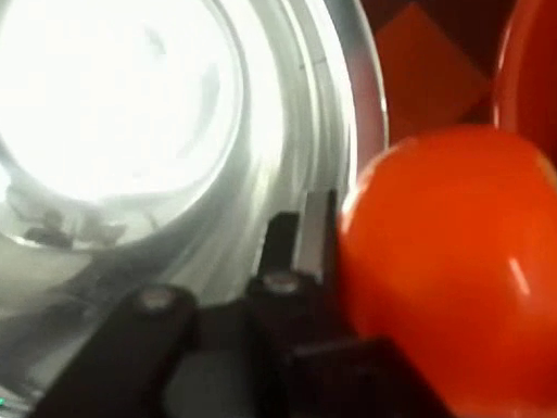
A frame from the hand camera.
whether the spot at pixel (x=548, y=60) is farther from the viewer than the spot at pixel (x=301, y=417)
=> Yes
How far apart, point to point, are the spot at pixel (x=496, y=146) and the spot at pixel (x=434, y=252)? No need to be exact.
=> 3 centimetres
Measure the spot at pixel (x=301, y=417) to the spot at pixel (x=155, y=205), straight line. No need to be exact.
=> 19 centimetres
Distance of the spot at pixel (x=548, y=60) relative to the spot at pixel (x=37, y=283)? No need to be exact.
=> 18 centimetres
